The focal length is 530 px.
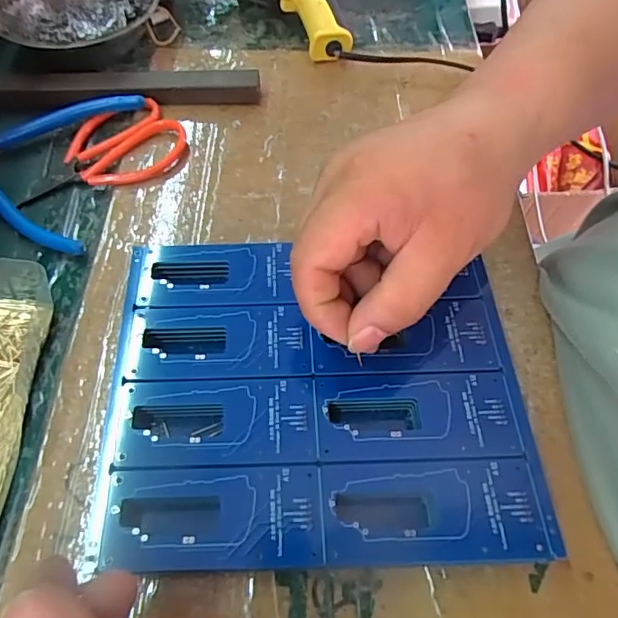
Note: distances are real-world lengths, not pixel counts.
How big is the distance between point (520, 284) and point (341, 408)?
135 mm

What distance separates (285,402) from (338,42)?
0.289 meters

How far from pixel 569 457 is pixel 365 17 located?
37.4cm

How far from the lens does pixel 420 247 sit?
0.713ft

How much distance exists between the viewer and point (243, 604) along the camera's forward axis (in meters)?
0.224

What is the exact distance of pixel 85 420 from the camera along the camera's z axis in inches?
10.26

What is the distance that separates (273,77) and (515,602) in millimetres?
363

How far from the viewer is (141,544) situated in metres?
0.216

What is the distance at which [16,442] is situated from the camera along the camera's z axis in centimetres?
25.3

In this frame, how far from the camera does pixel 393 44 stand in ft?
1.391

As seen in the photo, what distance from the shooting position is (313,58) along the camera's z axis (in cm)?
40.8

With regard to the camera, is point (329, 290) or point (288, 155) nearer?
point (329, 290)

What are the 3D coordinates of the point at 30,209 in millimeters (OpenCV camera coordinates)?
(-179, -64, 331)

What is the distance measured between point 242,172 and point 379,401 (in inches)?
7.16

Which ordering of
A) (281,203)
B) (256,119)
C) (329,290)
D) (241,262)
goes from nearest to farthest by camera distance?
(329,290) → (241,262) → (281,203) → (256,119)

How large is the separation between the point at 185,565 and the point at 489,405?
5.91 inches

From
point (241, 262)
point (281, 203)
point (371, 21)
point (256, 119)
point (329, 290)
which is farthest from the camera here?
point (371, 21)

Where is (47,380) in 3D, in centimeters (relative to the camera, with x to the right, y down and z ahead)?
(-13.8, 3.8, 27.5)

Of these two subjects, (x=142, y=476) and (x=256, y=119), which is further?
(x=256, y=119)

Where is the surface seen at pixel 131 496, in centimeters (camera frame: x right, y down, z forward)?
(-7.6, 8.0, 22.5)

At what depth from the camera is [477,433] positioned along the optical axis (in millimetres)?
245

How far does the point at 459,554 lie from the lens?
220 mm

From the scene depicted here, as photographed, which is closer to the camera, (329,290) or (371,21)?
(329,290)
